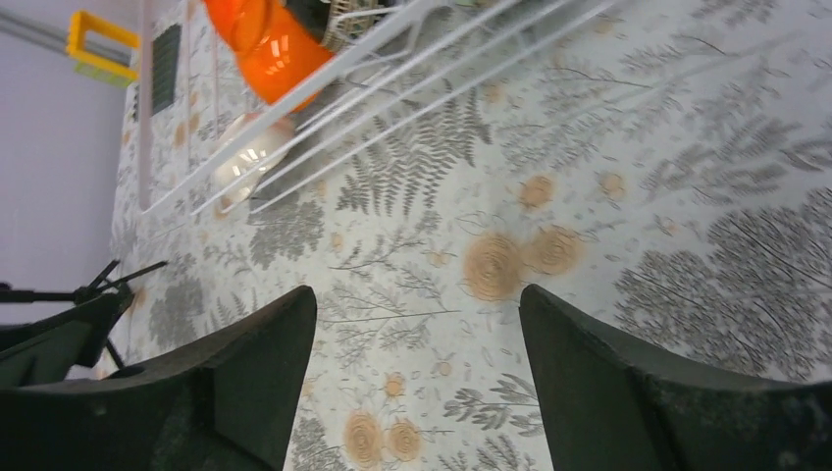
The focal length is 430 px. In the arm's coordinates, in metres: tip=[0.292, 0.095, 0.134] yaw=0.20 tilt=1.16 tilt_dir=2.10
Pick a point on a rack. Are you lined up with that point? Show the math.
Rack: at (515, 26)
Spot straight below the gripper: (555, 301)
Gap right in the image ≈ -0.014 m
Gap up in the image ≈ 0.188 m
Image right, in the arm's axes = (cos(yaw), sin(yaw)) = (cos(0.20), sin(0.20)) = (0.980, 0.199)
Image up, in the arm's axes = (-sin(yaw), cos(yaw)) = (-0.199, 0.980)
Move = gap right × image right + gap up × image up = -0.014 × (0.980, 0.199) + 0.188 × (-0.199, 0.980) = (-0.051, 0.181) m
Goal = tip + move = (0.292, 0.095) + (-0.051, 0.181) = (0.241, 0.276) m
Distance to move = √((-0.051)² + 0.181²) = 0.188 m
Lined up (within 0.02 m)? 0.188 ≥ 0.02, so no
